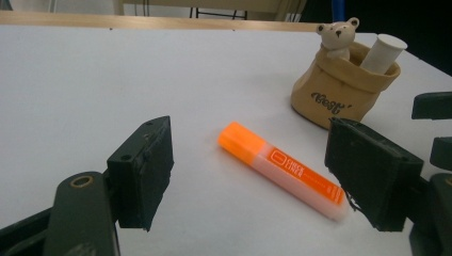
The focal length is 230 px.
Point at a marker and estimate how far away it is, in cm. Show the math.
Position in the image: (283, 170)
Edges: (221, 131), (346, 210)
Span in the image = √((346 - 221)² + (210 - 131)²) = 148 px
True span ≈ 11.4 cm
Distance from the camera = focal length × true span / span in the image = 230 × 11.4 / 148 = 17.7 cm
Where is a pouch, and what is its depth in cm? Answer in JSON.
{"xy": [341, 91], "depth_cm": 22.3}
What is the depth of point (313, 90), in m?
0.240
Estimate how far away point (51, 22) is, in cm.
35.3
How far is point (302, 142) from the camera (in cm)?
23.6
